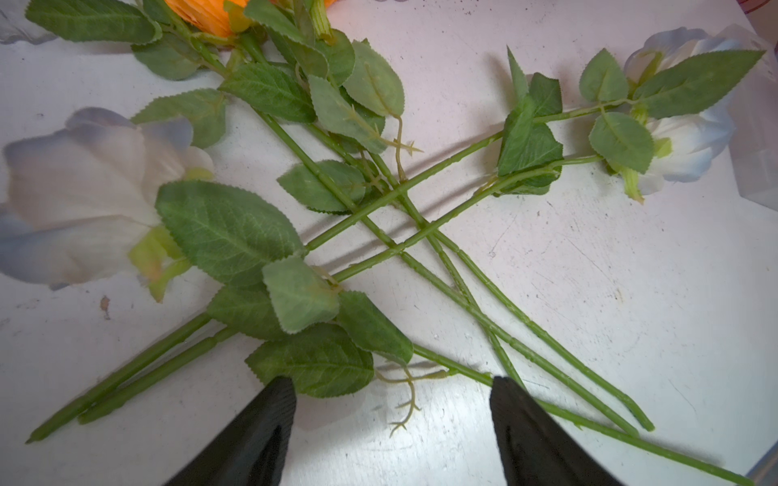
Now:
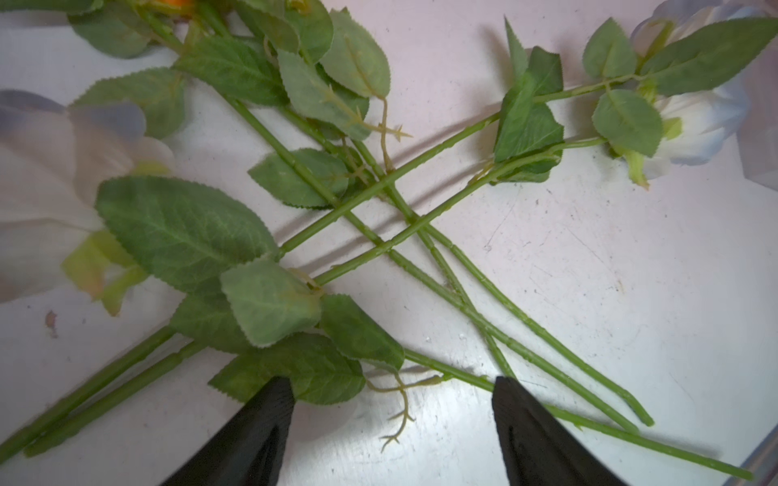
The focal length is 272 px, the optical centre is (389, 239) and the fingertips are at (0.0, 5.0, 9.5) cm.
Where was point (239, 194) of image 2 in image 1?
[269, 199]
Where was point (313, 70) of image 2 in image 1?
[338, 92]
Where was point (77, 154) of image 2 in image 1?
[145, 162]
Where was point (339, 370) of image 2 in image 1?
[352, 362]
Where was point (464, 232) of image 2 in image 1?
[470, 239]
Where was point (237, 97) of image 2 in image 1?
[271, 114]
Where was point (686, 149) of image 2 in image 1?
[677, 167]
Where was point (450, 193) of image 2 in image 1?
[457, 202]
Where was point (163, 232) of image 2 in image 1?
[207, 229]
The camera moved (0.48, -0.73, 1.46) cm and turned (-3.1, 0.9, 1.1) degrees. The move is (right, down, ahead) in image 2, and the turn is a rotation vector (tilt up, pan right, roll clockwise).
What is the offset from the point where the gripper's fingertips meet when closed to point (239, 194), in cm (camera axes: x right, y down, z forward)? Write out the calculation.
Match in image 1: (269, 199)
Lens distortion: small
Without the rotation = (269, 199) rotated by (3.1, -0.9, -1.1) degrees = (262, 186)
Parallax in x = 262 - 239 = 23 px
Pixels from centre = 262 - 389 = -127 px
Depth = (focal length * move right - pixels from centre * move ahead) / parallax = (272 * 0.48 - (-127) * 1.46) / 23 = (130.56 - (-185.42)) / 23 = 315.98 / 23 = 13.7 cm
Right of the camera ~ -7.6 cm
Down from the camera ~ -2.1 cm
Offset = (right, down, depth) - fingertips = (-7.6, -2.1, 13.7) - (0.0, 5.0, 9.5) = (-7.6, -7.1, 4.2) cm
Between the fingers? no
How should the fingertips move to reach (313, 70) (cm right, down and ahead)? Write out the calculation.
Match in image 1: (338, 92)
Lens distortion: small
Without the rotation = (338, 92) rotated by (3.1, -0.9, -1.1) degrees = (329, 73)
Parallax in x = 329 - 313 = 16 px
Pixels from centre = 329 - 389 = -60 px
Depth = (focal length * move right - pixels from centre * move ahead) / parallax = (272 * 0.48 - (-60) * 1.46) / 16 = (130.56 - (-87.6)) / 16 = 218.16 / 16 = 13.6 cm
Right of the camera ~ -3.8 cm
Down from the camera ~ -7.9 cm
Offset = (right, down, depth) - fingertips = (-3.8, -7.9, 13.6) - (0.0, 5.0, 9.5) = (-3.8, -12.9, 4.1) cm
Between the fingers? no
